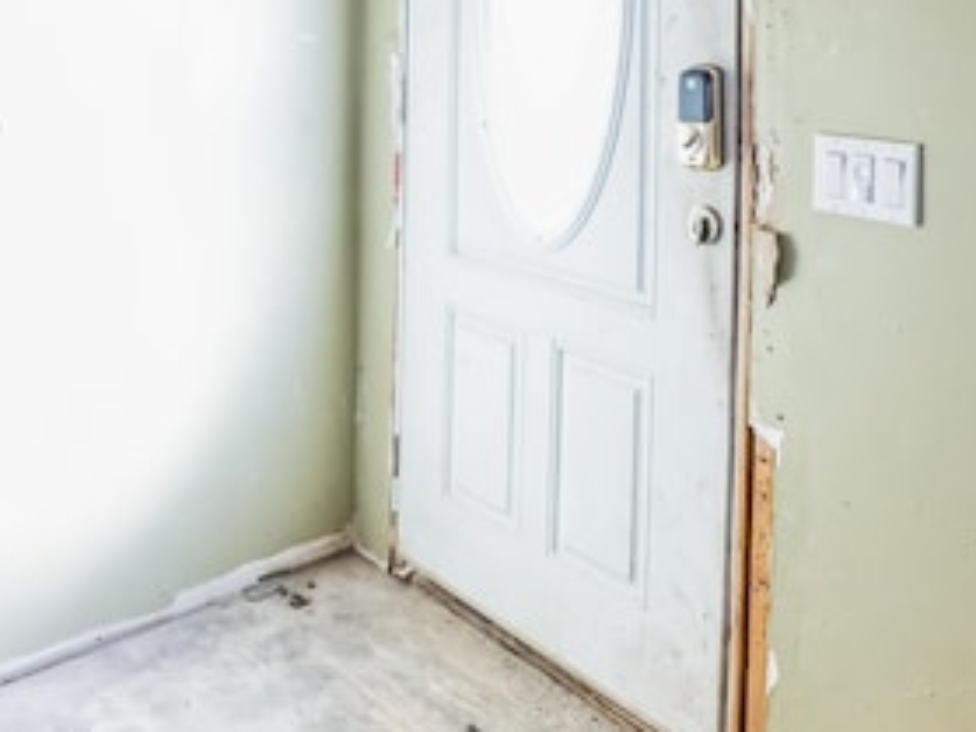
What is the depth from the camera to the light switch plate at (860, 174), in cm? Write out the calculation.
Edges: (812, 178), (921, 178)
Actual size parallel to the image plane: about 15.2 cm
Size in the image = 921 - 812 = 109 px
Focal length: about 1390 px
Distance = focal length * actual size / size in the image = 1390 * 15.2 / 109 = 193.8 cm
